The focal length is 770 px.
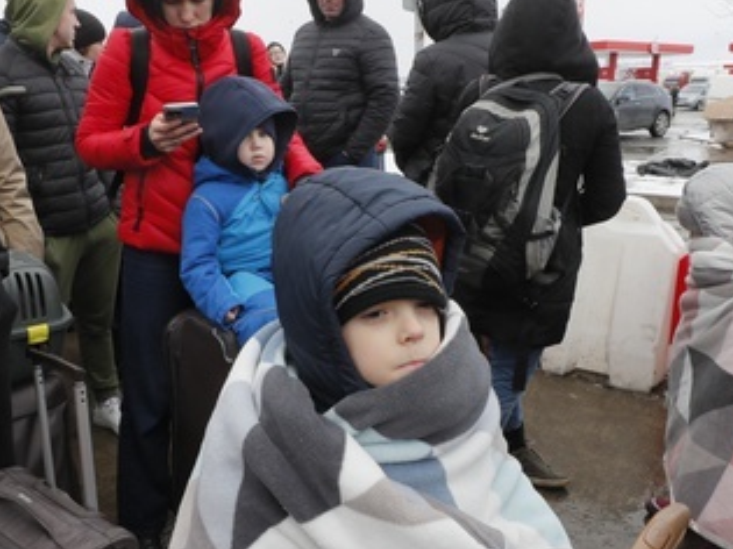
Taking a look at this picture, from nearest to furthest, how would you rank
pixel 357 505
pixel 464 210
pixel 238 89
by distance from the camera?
pixel 357 505 < pixel 238 89 < pixel 464 210

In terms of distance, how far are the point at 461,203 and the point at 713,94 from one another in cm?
2654

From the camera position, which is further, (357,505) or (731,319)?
(731,319)

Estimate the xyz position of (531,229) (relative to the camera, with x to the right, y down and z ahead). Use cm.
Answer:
(55, -15, 262)

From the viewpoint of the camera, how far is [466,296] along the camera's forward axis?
2.76 meters

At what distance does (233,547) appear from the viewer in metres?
1.20

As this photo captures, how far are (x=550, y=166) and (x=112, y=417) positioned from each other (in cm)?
219

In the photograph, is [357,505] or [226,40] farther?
[226,40]

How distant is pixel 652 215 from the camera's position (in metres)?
3.85

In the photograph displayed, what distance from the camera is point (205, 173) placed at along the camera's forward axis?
2228 millimetres

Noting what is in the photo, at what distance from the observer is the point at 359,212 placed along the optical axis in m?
1.33

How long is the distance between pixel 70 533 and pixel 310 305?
700 millimetres

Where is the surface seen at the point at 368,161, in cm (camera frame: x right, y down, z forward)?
(1, -68, 461)

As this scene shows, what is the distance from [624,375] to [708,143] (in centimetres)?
1402

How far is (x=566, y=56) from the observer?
2.70 meters

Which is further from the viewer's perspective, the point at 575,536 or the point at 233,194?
the point at 575,536

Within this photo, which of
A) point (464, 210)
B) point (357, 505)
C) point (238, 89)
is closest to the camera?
point (357, 505)

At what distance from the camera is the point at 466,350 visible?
1.36 m

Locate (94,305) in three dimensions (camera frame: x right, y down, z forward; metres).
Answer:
(-1.26, 0.14, 3.49)

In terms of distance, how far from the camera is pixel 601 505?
299cm

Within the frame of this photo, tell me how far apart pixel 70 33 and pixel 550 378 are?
2826mm

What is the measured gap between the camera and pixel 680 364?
2494mm

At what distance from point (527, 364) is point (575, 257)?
44cm
